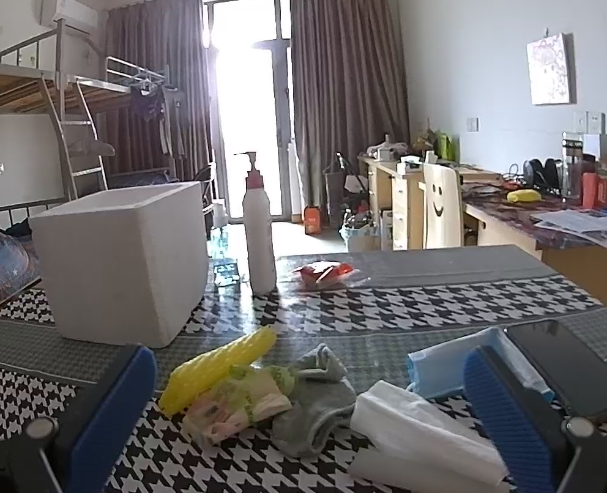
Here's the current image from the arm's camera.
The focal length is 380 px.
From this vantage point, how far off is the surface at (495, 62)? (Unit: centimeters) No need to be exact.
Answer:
I'd say 169 centimeters.
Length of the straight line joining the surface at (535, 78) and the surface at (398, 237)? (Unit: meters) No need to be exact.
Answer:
I get 1.23 meters.
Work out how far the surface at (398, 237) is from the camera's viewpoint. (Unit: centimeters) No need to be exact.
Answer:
223 centimeters from the camera.
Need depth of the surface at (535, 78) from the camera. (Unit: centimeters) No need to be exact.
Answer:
Maybe 134 centimeters.
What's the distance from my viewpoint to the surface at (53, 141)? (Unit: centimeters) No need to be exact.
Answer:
It's roughly 290 centimeters from the lens.
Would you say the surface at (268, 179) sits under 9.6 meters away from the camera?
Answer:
Yes
